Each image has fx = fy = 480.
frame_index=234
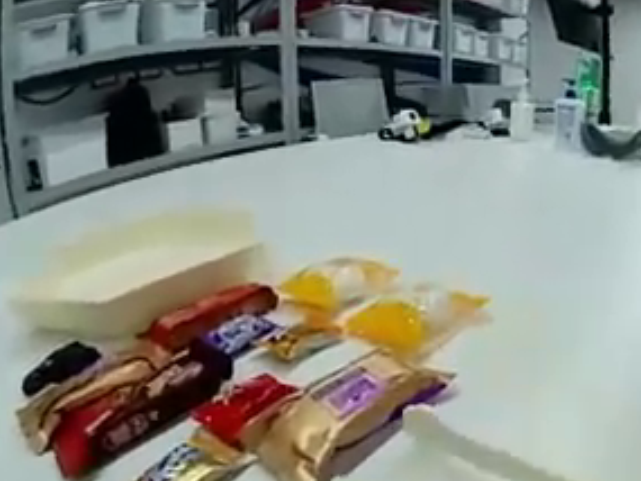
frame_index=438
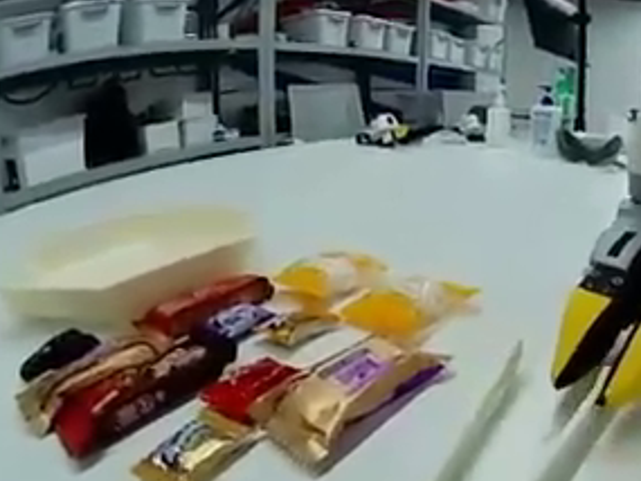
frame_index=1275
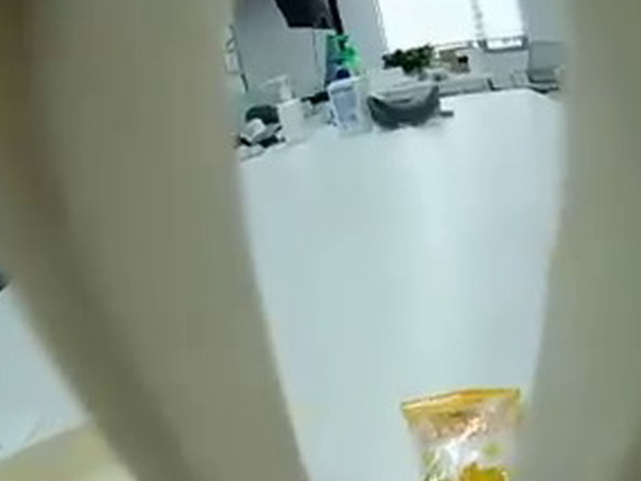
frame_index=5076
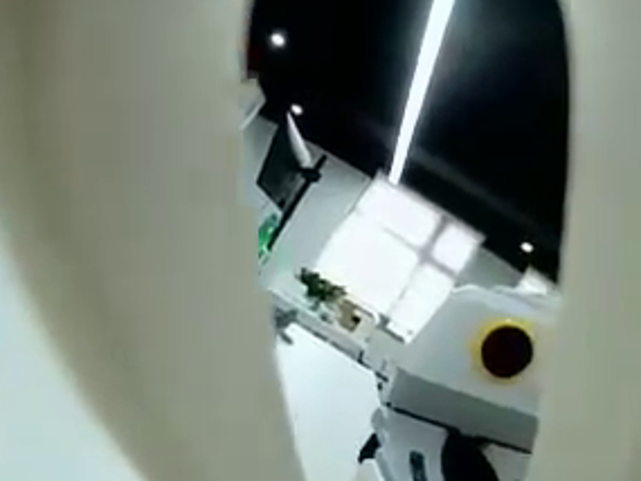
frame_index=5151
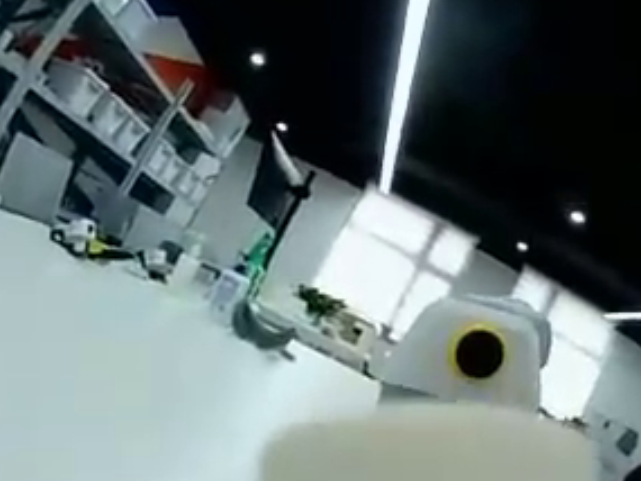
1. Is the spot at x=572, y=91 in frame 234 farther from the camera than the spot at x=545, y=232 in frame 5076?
no
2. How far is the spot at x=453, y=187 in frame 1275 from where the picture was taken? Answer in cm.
50.3 cm
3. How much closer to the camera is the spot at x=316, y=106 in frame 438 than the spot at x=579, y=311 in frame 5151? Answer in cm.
271.5 cm
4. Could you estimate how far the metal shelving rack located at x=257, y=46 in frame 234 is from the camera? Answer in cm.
247.2 cm
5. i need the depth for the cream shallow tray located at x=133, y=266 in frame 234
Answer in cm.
39.9 cm
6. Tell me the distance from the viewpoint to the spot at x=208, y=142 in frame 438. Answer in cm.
263.3 cm
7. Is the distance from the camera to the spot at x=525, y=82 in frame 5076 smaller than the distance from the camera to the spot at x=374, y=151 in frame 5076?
yes
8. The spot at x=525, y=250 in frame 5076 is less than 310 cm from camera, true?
no
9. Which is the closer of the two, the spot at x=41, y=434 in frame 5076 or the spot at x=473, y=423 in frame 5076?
the spot at x=473, y=423 in frame 5076
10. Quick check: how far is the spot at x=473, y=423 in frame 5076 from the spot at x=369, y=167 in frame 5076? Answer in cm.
542.6 cm
